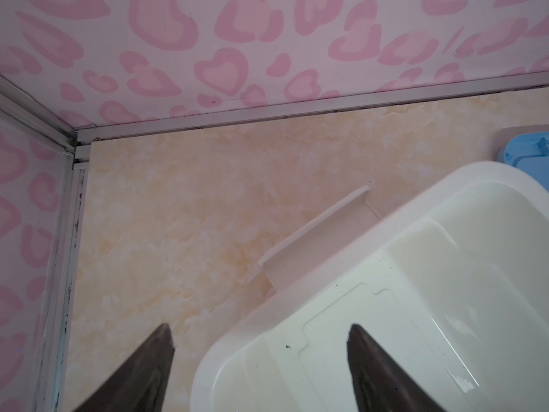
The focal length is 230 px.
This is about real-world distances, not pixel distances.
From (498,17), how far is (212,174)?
1.316 feet

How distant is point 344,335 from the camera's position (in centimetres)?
28.0

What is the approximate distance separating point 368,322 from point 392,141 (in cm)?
23.3

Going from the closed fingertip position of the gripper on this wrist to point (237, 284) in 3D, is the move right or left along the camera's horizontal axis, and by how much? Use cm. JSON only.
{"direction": "left", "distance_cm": 4.1}

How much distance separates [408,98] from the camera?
0.369 m

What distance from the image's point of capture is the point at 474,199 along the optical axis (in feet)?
0.561

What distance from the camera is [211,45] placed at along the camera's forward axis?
0.275 metres

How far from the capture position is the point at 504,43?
33.4 cm

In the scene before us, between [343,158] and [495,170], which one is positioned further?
[343,158]

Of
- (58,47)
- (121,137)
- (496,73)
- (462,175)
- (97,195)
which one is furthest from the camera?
(496,73)

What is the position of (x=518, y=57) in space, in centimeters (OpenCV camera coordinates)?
(35.2, -20.2, 36.2)

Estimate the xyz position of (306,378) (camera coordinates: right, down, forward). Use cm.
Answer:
(3.6, 18.6, 26.9)

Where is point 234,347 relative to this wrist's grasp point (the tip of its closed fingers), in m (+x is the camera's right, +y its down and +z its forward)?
(-0.015, 0.023, 0.033)

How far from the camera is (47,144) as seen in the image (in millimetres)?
348

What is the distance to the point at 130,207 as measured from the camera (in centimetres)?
32.2

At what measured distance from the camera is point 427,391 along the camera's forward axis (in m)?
0.269

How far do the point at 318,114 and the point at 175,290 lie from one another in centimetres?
31.7

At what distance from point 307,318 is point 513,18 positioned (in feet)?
1.385

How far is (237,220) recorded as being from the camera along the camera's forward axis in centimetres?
31.8

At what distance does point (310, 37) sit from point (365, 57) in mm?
89

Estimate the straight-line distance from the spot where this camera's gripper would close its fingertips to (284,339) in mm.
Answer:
212

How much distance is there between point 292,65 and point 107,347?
0.422m

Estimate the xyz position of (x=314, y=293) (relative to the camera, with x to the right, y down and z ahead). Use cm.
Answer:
(2.2, 4.6, 13.3)

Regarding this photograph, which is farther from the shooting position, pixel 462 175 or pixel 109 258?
pixel 109 258

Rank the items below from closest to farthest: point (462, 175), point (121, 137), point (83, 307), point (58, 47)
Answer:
point (462, 175) < point (58, 47) < point (83, 307) < point (121, 137)

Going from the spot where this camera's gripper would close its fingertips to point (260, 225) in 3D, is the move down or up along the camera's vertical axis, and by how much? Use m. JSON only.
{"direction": "up", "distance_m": 0.026}

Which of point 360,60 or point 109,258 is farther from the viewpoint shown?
point 360,60
